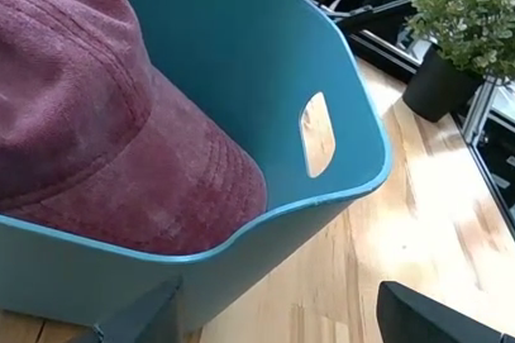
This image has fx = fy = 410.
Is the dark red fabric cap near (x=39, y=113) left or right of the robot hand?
left

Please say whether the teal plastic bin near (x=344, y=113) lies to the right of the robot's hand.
yes

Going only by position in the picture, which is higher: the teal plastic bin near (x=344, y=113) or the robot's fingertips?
the teal plastic bin near (x=344, y=113)

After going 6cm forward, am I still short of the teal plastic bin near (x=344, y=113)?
yes

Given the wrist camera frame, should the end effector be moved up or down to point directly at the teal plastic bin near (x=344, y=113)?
up

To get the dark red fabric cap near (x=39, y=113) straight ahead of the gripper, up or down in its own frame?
up

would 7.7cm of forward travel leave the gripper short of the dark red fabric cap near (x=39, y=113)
no

